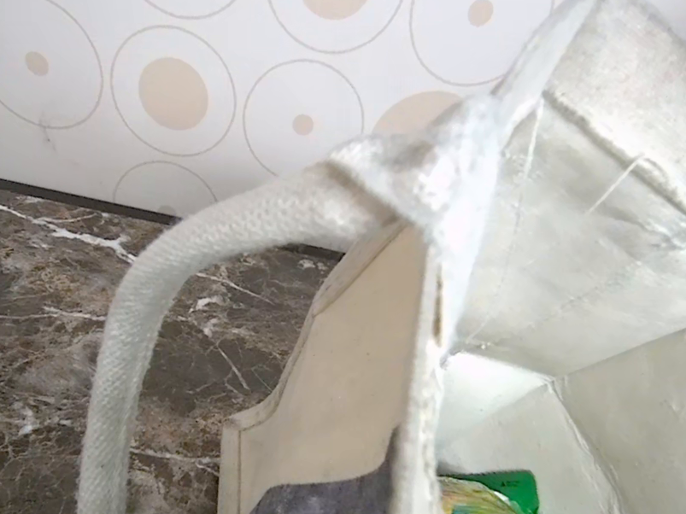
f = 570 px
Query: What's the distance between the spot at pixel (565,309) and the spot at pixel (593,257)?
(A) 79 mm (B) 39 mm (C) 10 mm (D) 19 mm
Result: (B)
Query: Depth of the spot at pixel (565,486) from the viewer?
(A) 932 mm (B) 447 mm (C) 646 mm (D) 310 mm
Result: (D)
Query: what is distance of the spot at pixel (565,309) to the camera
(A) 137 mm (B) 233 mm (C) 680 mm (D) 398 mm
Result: (B)
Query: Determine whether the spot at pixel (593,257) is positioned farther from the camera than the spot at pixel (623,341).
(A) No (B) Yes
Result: (A)
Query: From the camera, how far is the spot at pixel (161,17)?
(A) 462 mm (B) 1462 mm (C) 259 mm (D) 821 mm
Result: (A)
